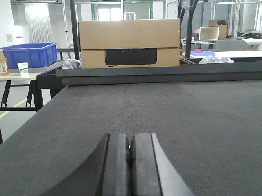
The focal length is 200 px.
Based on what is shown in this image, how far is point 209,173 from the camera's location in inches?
13.81

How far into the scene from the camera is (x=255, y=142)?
43.2 centimetres

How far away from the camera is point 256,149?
1.341ft

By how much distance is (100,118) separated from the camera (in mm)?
590

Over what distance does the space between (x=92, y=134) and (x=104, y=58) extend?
58.5 centimetres

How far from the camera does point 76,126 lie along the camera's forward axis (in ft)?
1.794

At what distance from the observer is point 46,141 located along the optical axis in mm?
470

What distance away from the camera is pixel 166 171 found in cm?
8.0

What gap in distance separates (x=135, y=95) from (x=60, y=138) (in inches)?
14.14

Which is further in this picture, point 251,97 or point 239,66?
point 239,66

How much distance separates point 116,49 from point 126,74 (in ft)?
0.559

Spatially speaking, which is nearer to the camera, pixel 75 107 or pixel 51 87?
pixel 75 107

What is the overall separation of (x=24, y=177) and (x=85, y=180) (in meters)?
0.343

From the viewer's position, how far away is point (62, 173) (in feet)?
1.180

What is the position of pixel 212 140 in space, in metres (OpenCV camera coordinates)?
(0.191, 0.114, 0.449)

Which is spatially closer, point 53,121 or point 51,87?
point 53,121

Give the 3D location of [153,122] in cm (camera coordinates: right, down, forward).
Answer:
(7.3, 9.2, 54.8)
